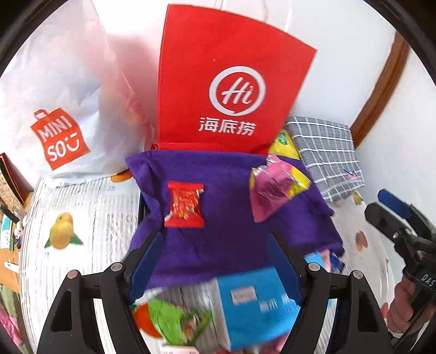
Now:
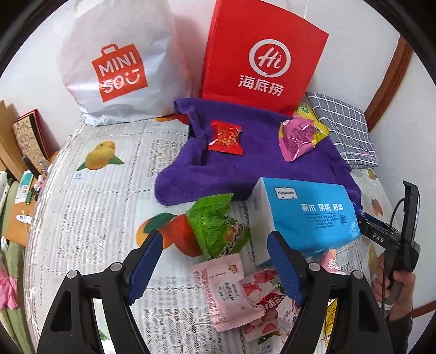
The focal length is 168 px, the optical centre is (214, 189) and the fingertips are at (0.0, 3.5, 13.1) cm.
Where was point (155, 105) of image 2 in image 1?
[105, 167]
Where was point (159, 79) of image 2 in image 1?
[100, 143]
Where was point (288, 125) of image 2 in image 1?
[260, 176]
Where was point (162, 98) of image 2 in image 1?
[111, 160]
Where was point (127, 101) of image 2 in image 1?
[74, 169]
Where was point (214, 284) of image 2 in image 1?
out of view
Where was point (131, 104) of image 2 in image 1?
[80, 171]
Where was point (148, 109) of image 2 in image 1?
[100, 171]
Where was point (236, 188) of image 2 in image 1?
[196, 277]
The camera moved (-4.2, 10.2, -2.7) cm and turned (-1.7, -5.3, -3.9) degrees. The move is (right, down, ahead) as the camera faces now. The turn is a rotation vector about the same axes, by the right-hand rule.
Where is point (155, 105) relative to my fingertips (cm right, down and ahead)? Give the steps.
In image 1: (105, 167)
Lens distortion: too large to triangulate
Depth ≈ 27.1 cm
Right of the camera ≈ -11.1 cm
Down from the camera ≈ -15.7 cm
From the fingertips = (right, down, depth) - fingertips = (-11.1, -15.7, 27.1) - (0.0, 3.5, 13.1) = (-11.1, -19.2, 14.0) cm
Between the fingers? no
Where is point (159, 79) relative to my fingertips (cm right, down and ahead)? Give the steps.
In image 1: (100, 143)
Lens distortion: too large to triangulate
Depth ≈ 22.5 cm
Right of the camera ≈ -9.2 cm
Down from the camera ≈ -18.4 cm
From the fingertips = (right, down, depth) - fingertips = (-9.2, -18.4, 22.5) - (0.0, 3.5, 13.1) = (-9.2, -21.9, 9.4) cm
Between the fingers? no
